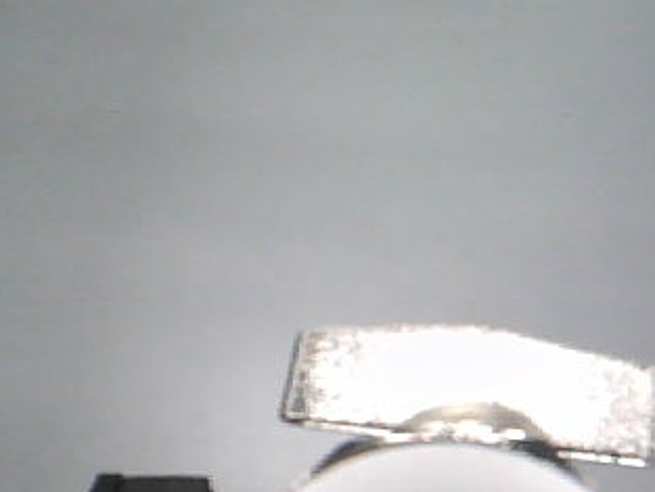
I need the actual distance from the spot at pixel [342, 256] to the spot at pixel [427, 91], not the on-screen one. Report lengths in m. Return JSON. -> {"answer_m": 0.380}
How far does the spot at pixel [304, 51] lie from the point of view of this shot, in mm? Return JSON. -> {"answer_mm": 1727}
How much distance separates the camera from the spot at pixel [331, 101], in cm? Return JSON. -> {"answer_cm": 166.1}
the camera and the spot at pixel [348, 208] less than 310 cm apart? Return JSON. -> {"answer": true}
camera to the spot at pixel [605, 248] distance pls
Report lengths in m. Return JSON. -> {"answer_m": 1.493}
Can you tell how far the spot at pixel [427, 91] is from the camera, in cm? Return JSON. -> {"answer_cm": 168.1}
